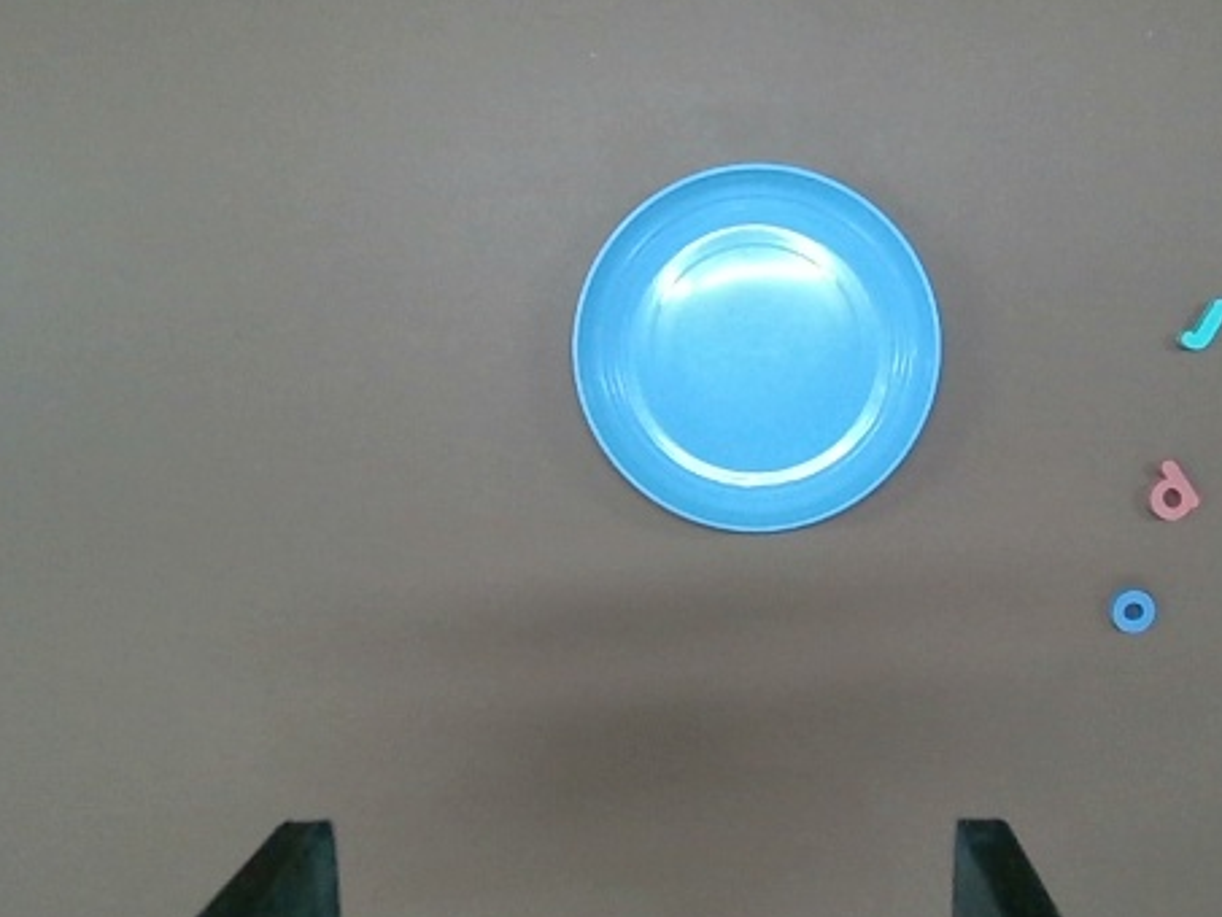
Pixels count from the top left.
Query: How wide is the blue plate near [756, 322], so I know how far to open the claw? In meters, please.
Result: 0.197 m
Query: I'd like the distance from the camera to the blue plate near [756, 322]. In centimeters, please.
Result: 58.2 cm
